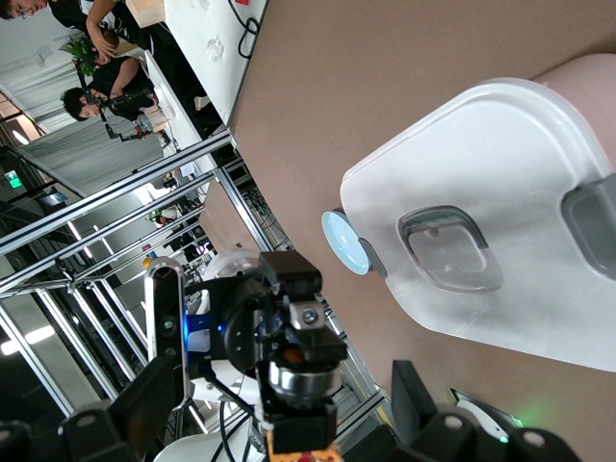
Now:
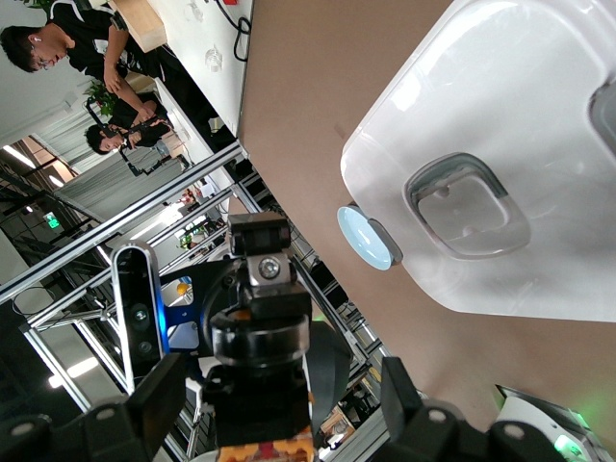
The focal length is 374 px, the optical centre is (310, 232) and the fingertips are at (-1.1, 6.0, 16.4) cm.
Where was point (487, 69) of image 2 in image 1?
[485, 151]
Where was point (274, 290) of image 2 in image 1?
[313, 333]
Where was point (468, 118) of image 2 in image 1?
[463, 183]
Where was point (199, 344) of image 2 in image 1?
[211, 348]
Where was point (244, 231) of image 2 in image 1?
[287, 280]
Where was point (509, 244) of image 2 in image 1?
[483, 286]
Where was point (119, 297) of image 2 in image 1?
[152, 310]
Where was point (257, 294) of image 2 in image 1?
[300, 336]
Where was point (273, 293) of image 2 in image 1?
[312, 335]
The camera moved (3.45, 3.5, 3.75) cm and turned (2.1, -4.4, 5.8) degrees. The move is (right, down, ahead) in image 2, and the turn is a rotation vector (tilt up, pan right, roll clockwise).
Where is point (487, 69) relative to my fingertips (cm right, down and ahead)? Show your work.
Match in image 1: (485, 151)
Lens distortion: small
Corrected for the turn = (485, 151) rotated by (-2.1, 4.4, -5.8) degrees = (511, 143)
Shift in y = 143 - 69 = 74 px
Pixels from centre = 143 - 232 = -89 px
Depth = (focal length * move down - pixels from centre * move ahead) / shift = (374 * 3.5 - (-89) * 3.75) / 74 = (1309 - (-333.75)) / 74 = 1642.75 / 74 = 22.2 cm
Right of the camera: about 10.6 cm
Down from the camera: about -9.8 cm
From the fingertips = (right, down, depth) - fingertips = (10.6, -9.8, 22.2) - (-1.1, 6.0, 16.4) = (11.7, -15.8, 5.8) cm
Between the fingers? no
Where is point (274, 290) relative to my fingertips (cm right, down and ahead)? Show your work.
Match in image 1: (313, 333)
Lens distortion: small
Corrected for the turn = (313, 333) rotated by (-2.1, 4.4, -5.8) degrees = (353, 346)
Shift in x = 353 - 274 = 79 px
Pixels from centre = 353 - 310 = 43 px
Depth = (focal length * move right - pixels from centre * move ahead) / shift = (374 * 3.45 - 43 * 3.75) / 79 = (1290.3 - 161.25) / 79 = 1129.05 / 79 = 14.3 cm
Right of the camera = (x - centre x) * depth / focal length = (274 - 310) * 14.3 / 374 = -1.4 cm
Down from the camera = (y - centre y) * depth / focal length = (290 - 232) * 14.3 / 374 = 2.2 cm
From the fingertips = (right, down, depth) - fingertips = (-1.4, 2.2, 14.3) - (-1.1, 6.0, 16.4) = (-0.3, -3.8, -2.1) cm
Between the fingers? no
